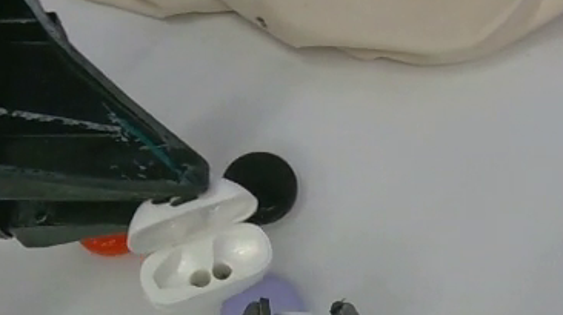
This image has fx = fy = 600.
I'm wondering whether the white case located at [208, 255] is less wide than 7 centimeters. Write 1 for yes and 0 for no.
1

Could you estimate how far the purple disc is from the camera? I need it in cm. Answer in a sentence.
The depth of the purple disc is 34.5 centimeters.

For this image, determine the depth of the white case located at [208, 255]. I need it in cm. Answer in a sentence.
The distance from the camera to the white case located at [208, 255] is 21.2 centimeters.

